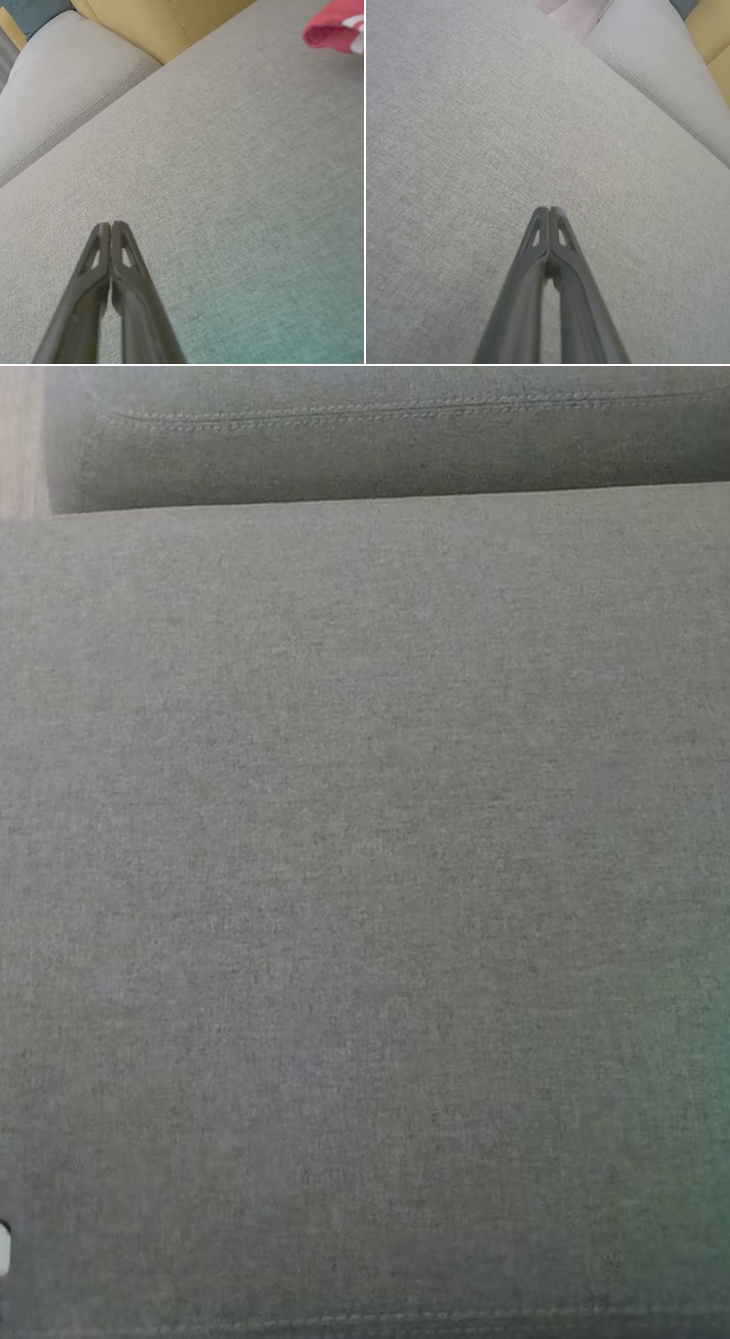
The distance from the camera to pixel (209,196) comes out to 0.18 m.
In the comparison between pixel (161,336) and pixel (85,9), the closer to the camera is pixel (161,336).
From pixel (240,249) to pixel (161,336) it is 0.10 m.
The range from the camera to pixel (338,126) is 0.18 m.
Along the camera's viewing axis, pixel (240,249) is 0.15 m out.
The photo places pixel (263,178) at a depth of 0.17 m.
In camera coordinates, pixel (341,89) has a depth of 0.20 m.
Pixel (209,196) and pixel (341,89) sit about 0.10 m from each other.
